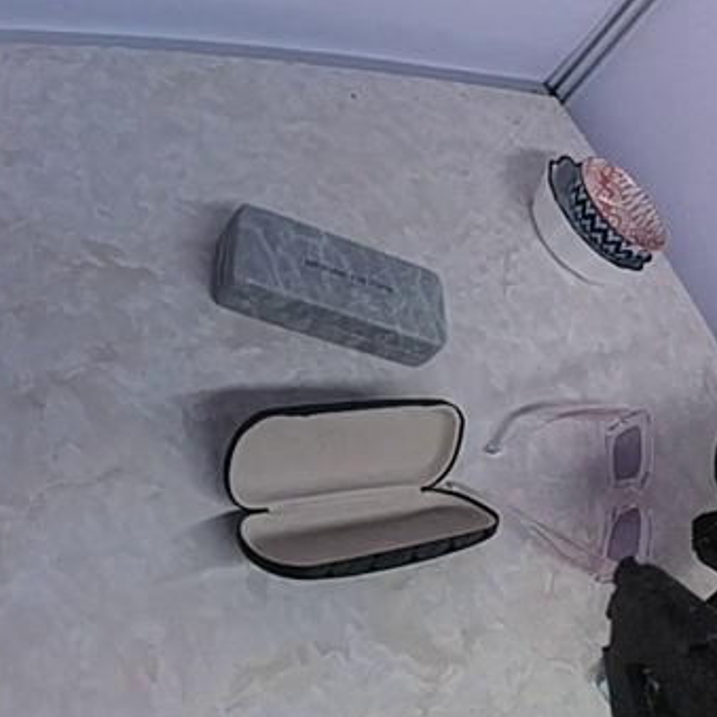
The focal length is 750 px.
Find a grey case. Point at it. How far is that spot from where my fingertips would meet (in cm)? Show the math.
Where the fingertips would meet: pixel (295, 622), depth ~ 9.4 cm
Grey case: pixel (290, 273), depth ~ 47.2 cm
Forward = object depth - fingertip depth = 47.2 - 9.4 = 37.8 cm
Right of the fingertips ~ 0.2 cm
Down from the fingertips ~ -3.8 cm
Distance = sqrt(forward**2 + right**2 + down**2) = sqrt(37.8**2 + 0.2**2 + (-3.8)**2) = 38.0 cm
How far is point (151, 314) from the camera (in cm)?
44.8
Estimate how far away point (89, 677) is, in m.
0.304
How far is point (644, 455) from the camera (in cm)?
52.3
